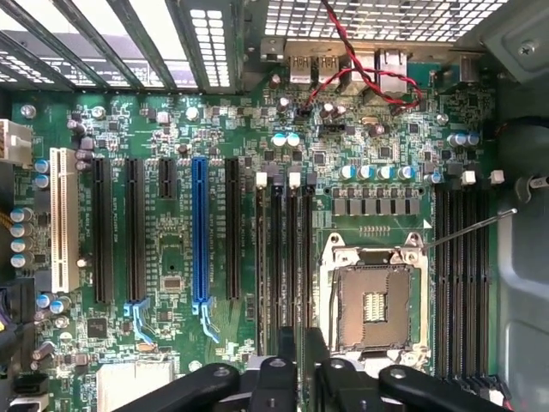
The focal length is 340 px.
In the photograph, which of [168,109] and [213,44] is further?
[168,109]

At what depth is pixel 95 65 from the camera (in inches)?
6.95

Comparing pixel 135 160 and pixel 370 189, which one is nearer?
pixel 135 160

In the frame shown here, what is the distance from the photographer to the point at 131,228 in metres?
0.207

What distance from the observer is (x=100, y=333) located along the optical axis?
0.697 feet

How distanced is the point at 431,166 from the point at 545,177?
6.4cm

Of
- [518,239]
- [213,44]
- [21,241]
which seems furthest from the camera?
[518,239]

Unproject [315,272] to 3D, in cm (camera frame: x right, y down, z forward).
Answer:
(2.8, 4.2, 22.6)

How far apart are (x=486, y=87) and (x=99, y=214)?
0.899ft

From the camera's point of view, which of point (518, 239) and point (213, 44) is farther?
point (518, 239)

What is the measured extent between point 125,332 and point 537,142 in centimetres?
28.3

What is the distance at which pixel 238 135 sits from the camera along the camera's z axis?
221 millimetres

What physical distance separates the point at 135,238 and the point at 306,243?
0.353ft

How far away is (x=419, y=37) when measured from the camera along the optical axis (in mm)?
188

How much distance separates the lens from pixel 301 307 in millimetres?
225

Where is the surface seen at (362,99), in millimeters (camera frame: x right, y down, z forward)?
(60, -75, 227)

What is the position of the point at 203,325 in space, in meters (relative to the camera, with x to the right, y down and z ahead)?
(-0.042, 0.070, 0.203)

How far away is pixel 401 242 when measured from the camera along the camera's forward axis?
0.231m

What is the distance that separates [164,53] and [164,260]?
0.122 metres

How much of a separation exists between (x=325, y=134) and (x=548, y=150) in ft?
0.433

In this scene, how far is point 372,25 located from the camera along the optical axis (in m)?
0.174

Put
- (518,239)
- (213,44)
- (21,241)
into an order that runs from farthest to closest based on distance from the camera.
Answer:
(518,239) → (21,241) → (213,44)

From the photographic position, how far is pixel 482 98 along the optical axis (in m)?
0.236
